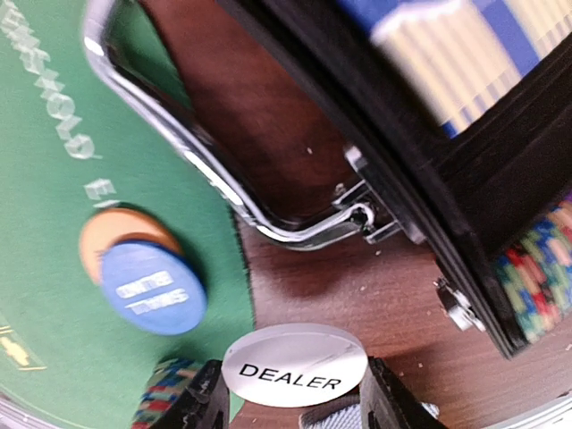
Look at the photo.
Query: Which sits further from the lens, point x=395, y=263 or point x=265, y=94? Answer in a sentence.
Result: Point x=395, y=263 is deeper.
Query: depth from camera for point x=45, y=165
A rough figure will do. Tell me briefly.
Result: Roughly 98 mm from the viewpoint.
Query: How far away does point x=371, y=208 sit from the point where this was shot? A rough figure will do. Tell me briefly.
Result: Maybe 78 mm.
